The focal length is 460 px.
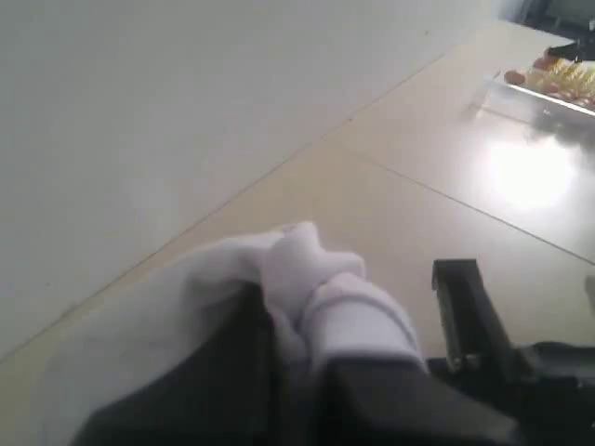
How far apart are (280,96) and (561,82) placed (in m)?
0.817

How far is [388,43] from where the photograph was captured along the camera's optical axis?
998mm

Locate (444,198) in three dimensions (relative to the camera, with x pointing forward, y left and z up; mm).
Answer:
(833, -271, 7)

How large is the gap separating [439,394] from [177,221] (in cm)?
63.3

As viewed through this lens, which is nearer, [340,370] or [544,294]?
[340,370]

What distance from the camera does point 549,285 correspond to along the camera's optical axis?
2.265ft

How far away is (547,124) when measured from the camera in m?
1.084

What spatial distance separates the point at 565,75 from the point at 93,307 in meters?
1.198

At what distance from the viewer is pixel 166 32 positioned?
0.497 metres

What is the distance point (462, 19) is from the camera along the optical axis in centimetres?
134.0

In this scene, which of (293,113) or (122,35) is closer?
(122,35)

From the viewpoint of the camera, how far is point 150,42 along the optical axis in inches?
19.10

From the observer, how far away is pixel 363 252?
2.324 feet

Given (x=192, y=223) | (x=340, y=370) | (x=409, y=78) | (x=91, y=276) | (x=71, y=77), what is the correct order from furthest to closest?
(x=409, y=78) → (x=192, y=223) → (x=91, y=276) → (x=71, y=77) → (x=340, y=370)

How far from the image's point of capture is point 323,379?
68mm

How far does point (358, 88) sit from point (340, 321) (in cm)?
94.4

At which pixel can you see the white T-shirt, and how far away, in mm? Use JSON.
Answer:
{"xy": [316, 278], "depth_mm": 104}

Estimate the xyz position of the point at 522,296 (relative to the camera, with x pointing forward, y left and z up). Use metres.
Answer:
(0.670, -0.330, -0.137)
